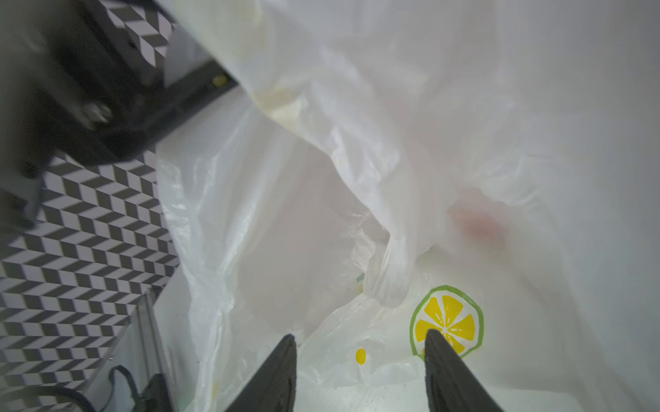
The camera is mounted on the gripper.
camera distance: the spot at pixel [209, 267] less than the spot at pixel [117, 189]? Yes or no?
Yes

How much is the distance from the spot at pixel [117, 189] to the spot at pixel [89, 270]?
15.5 cm

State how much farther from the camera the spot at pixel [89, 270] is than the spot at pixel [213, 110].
33.9 cm

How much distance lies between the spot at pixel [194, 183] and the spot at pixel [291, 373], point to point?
8.9 cm

